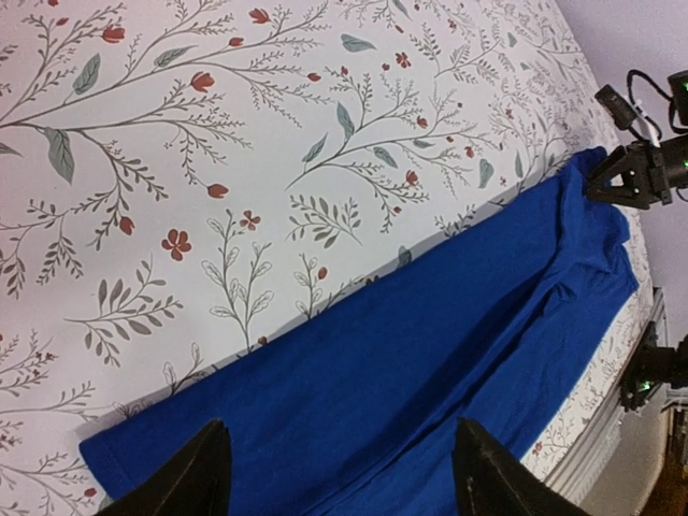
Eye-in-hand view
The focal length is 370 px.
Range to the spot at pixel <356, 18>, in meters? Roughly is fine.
0.27 m
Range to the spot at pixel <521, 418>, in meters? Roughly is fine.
0.30 m
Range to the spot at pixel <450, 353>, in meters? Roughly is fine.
0.26 m
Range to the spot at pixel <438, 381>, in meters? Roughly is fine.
0.26 m
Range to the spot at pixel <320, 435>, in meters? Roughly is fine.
0.21 m
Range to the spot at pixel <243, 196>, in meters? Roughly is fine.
0.21 m
